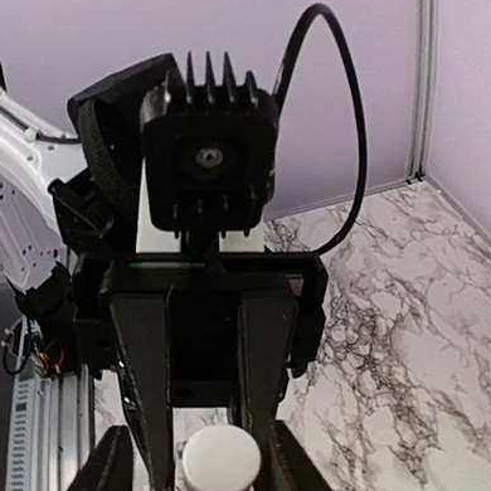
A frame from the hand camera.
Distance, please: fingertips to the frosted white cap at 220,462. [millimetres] About 18 millimetres.
